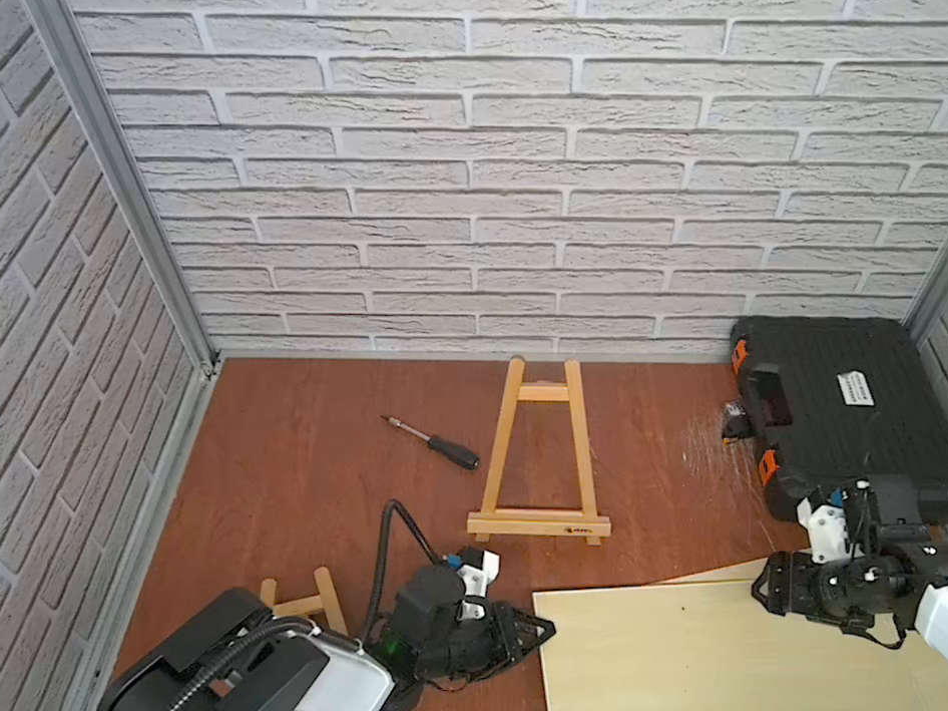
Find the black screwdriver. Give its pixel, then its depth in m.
(460, 455), 1.090 m
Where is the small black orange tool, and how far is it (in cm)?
(737, 425), 113.1 cm
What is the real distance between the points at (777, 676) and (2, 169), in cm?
103.2
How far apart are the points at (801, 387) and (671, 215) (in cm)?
32.6
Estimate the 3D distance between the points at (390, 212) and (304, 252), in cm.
16.3
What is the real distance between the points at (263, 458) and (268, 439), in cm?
3.4
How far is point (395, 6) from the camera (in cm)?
84.5
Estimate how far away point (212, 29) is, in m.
0.864
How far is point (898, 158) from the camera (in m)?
1.000
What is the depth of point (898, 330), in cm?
118.9
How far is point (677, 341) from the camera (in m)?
1.249
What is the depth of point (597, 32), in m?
0.865
